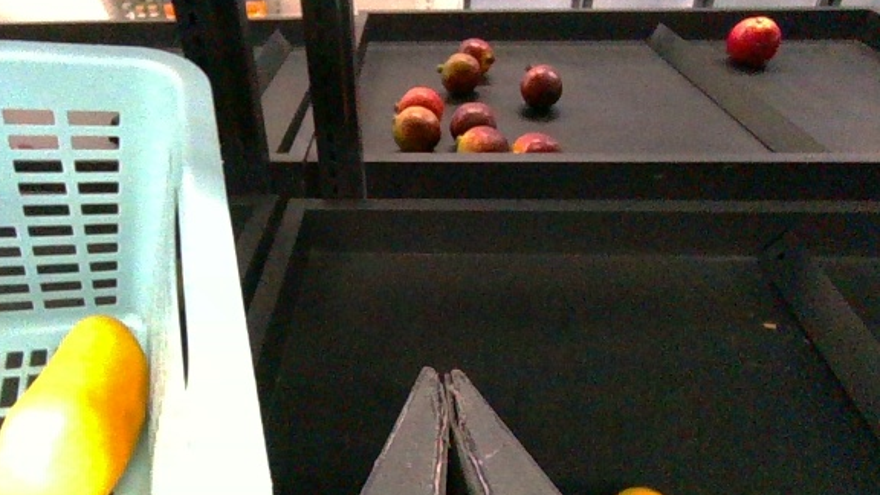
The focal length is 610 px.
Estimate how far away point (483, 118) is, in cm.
99.2
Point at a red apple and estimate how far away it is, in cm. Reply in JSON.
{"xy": [753, 38], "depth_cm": 118.2}
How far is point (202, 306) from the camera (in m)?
0.214
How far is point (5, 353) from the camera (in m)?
0.386
